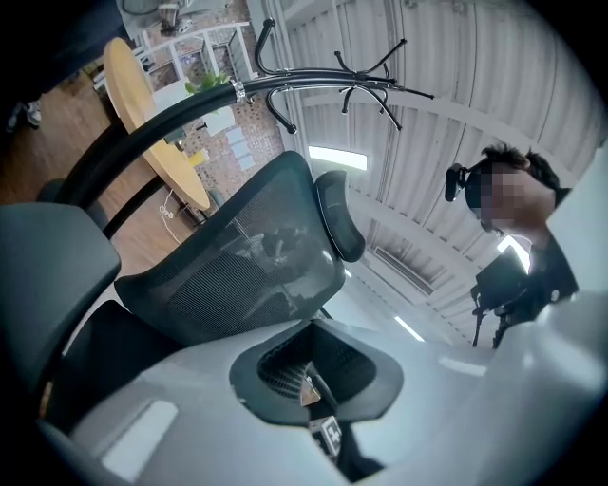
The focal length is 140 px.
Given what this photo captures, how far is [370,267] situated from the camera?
2.971 meters

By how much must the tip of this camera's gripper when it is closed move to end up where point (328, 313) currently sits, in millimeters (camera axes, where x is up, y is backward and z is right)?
(-1808, -3510, 544)

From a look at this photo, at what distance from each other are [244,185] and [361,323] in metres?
4.109

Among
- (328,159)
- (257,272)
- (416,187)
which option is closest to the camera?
(257,272)

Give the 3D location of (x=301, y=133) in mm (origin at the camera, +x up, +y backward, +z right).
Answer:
(1920, -2096, -104)

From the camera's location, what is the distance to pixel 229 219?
0.252 meters

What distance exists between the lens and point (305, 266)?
42.9cm

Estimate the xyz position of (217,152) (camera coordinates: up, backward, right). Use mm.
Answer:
(1461, -1805, -1426)

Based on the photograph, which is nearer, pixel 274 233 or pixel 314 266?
pixel 274 233

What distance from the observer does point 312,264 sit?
1.465 feet

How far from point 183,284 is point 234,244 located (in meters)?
0.123

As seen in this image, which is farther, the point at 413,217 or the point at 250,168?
the point at 250,168

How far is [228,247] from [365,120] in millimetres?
2276

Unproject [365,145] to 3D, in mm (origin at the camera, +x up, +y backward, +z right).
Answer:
(1443, -1755, 835)

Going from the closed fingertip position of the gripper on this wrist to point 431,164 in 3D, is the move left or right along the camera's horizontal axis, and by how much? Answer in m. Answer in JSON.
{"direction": "right", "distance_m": 1.432}

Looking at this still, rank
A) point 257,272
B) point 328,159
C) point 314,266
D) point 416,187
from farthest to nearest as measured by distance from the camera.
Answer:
point 328,159, point 416,187, point 314,266, point 257,272

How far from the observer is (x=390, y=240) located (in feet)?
7.957

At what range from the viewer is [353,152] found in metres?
1.486

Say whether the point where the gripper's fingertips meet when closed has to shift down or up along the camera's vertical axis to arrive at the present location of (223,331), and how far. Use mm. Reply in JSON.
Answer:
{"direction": "down", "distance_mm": 151}

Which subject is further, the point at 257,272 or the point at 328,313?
the point at 328,313

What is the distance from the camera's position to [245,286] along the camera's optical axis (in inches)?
11.79

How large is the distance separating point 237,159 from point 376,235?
290.4 cm

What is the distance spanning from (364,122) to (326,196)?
200.4 cm

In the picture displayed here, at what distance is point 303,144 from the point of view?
222.9cm

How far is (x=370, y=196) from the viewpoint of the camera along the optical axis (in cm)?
229.6

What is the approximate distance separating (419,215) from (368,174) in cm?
100.7

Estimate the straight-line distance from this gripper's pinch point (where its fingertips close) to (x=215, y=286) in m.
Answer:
0.241
